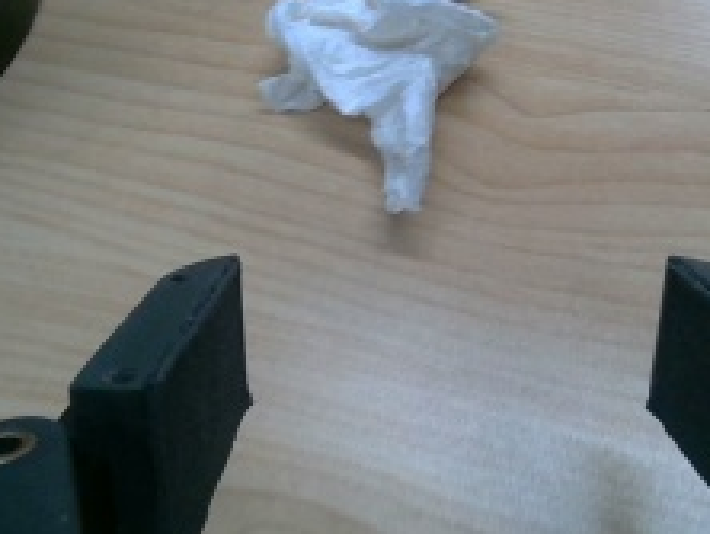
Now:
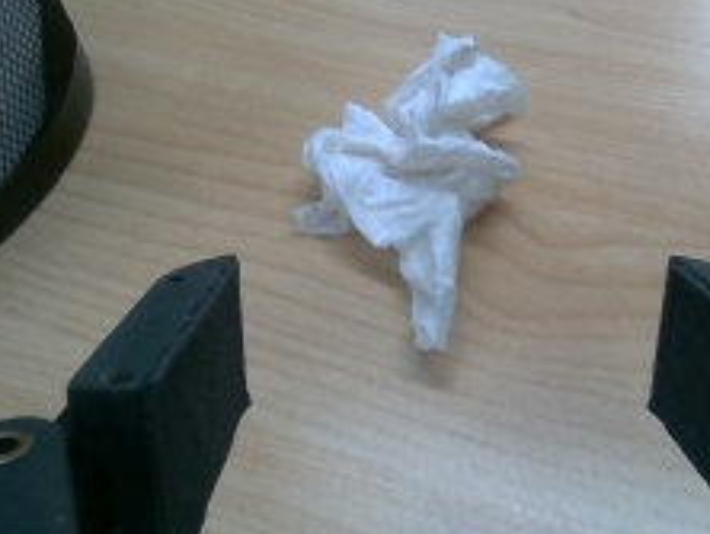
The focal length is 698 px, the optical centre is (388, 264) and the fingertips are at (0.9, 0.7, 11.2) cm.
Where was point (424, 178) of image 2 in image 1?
[398, 48]
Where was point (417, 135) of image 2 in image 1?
out of view
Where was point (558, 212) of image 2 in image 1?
[539, 80]
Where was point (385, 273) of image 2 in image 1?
[357, 145]
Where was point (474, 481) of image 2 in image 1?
[453, 345]
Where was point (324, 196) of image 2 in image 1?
[291, 67]
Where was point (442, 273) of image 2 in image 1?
[415, 133]
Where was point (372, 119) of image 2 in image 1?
out of view
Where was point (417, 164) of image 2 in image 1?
[389, 35]
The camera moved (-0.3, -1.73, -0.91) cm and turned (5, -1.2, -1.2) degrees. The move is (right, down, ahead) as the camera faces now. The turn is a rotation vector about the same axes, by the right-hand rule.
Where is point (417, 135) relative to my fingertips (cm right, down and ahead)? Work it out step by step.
Same point in image 1: out of view, so can't triangulate
Estimated depth ≈ 18.1 cm
Right of the camera = (x - centre x) · depth / focal length = (417 - 388) · 18.1 / 698 = 0.8 cm
Down from the camera = (y - centre y) · depth / focal length = (135 - 264) · 18.1 / 698 = -3.3 cm
From the fingertips = (right, down, depth) - fingertips = (0.8, -3.3, 18.1) - (0.9, 0.7, 11.2) = (-0.1, -4.0, 6.9) cm
If I closed now, would that point be between the fingertips? no
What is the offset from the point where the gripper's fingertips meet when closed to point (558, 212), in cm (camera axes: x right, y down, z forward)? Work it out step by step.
Same point in image 1: (539, 80)
Lens distortion: small
Corrected for the turn = (539, 80) rotated by (-5, 1.2, 1.2) degrees = (555, 146)
Parallax in y = 146 - 212 = -66 px
Pixels from centre = 146 - 264 = -118 px
Depth = (focal length · move down - pixels from centre · move ahead) / parallax = (698 · (-1.73) - (-118) · (-0.91)) / (-66) = (-1207.54 - 107.38) / (-66) = -1314.92 / (-66) = 19.9 cm
Right of the camera = (x - centre x) · depth / focal length = (558 - 388) · 19.9 / 698 = 4.8 cm
Down from the camera = (y - centre y) · depth / focal length = (212 - 264) · 19.9 / 698 = -1.5 cm
From the fingertips = (right, down, depth) - fingertips = (4.8, -1.5, 19.9) - (0.9, 0.7, 11.2) = (3.9, -2.2, 8.7) cm
If I closed now, would that point be between the fingertips? no
